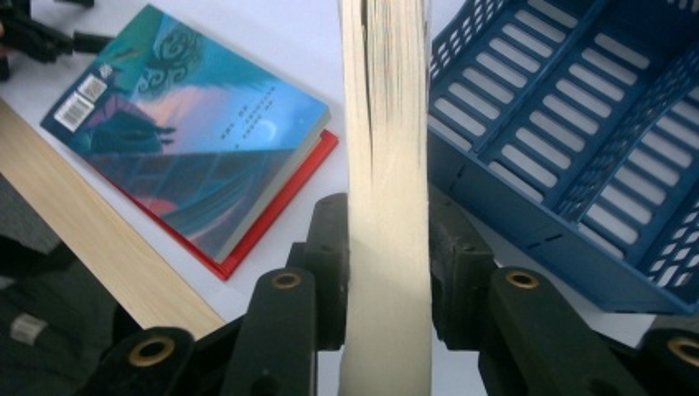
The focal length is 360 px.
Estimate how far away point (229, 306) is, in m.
0.332
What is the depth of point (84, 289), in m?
0.456
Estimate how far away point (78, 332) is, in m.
0.436
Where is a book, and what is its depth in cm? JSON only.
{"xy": [197, 131], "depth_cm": 33.4}
